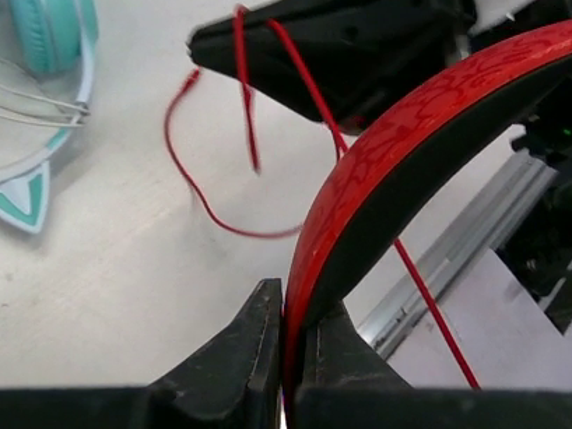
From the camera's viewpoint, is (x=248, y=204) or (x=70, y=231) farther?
(x=248, y=204)

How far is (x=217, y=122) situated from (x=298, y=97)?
193 mm

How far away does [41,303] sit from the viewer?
386 mm

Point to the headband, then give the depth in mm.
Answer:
(445, 91), 110 mm

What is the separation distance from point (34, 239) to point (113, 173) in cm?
7.5

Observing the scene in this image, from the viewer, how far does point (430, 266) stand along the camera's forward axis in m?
0.50

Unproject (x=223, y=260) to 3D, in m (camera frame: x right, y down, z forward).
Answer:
(-0.049, 0.037, 0.440)

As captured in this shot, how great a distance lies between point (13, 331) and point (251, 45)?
0.25 meters

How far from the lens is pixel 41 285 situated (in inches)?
15.34

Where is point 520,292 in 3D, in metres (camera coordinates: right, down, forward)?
(0.233, 0.078, 0.527)

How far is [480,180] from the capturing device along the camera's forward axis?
0.56 meters

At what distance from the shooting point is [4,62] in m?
0.43

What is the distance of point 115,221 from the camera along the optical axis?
421 millimetres

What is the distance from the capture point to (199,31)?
27.3 centimetres

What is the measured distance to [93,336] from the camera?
390 mm

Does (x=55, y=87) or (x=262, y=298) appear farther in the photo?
(x=55, y=87)

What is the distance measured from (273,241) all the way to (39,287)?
0.581 ft

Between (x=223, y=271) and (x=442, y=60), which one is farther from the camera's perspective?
(x=223, y=271)
